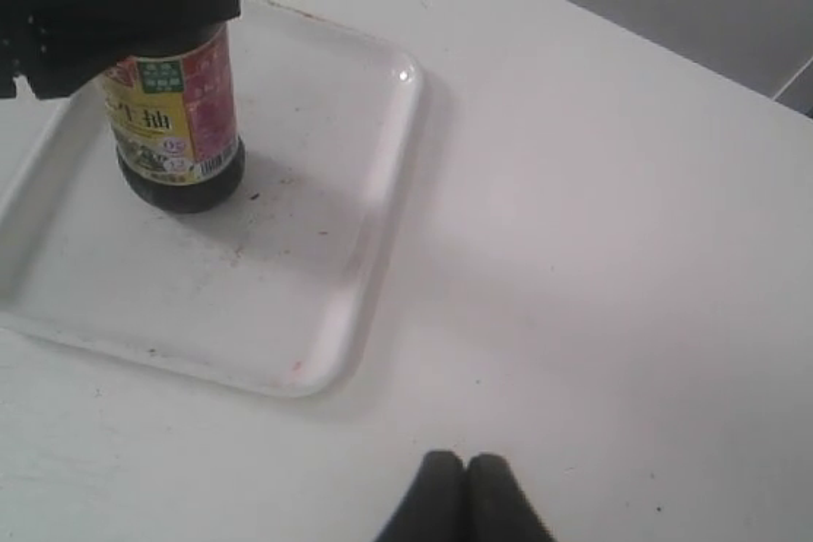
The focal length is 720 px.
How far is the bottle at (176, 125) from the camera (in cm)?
35.4
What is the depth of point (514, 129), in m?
0.515
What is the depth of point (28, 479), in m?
0.354
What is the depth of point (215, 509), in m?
0.368
